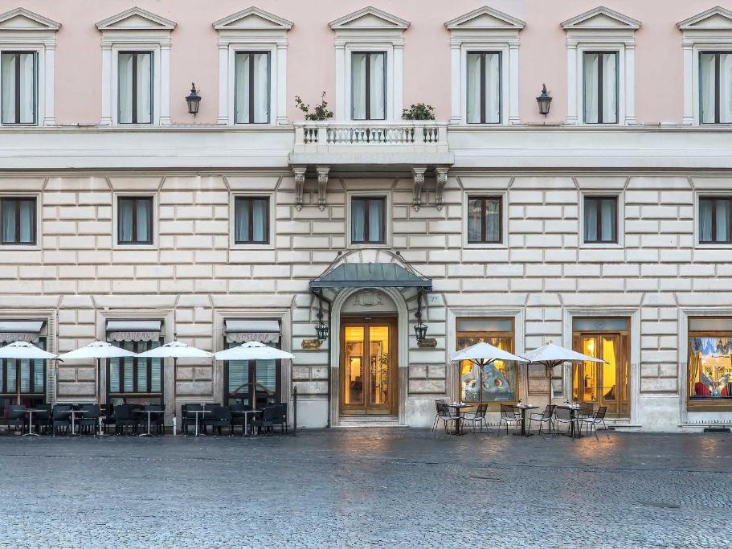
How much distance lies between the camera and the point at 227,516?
1630 cm

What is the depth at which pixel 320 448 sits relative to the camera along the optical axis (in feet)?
81.9

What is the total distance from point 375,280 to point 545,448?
6.42m

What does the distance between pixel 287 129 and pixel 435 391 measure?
8.04 m

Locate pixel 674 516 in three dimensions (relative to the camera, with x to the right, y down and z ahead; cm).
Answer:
(469, 368, 1678)

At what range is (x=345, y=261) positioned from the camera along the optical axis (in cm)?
2945

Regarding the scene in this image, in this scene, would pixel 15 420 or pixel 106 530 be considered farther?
pixel 15 420

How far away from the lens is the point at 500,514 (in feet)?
54.8

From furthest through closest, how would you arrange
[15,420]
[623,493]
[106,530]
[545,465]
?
[15,420] → [545,465] → [623,493] → [106,530]

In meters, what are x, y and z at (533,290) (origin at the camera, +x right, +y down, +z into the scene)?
(4.50, 0.43, 29.56)

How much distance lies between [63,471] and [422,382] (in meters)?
11.4

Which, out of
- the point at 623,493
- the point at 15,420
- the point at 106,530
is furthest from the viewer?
the point at 15,420

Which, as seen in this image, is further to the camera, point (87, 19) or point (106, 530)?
point (87, 19)

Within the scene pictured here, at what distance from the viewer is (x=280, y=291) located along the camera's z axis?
29.4m

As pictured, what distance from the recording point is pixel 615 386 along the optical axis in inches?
1184

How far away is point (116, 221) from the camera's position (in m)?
29.5

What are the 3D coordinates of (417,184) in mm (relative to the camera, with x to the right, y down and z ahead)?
(1356, -2373, 29108)

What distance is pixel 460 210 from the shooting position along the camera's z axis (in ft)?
96.9

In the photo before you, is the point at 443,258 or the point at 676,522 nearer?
the point at 676,522

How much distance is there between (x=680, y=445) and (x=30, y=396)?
55.0 feet

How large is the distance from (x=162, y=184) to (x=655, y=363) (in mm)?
14032

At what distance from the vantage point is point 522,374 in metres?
29.8

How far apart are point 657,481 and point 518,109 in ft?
40.7
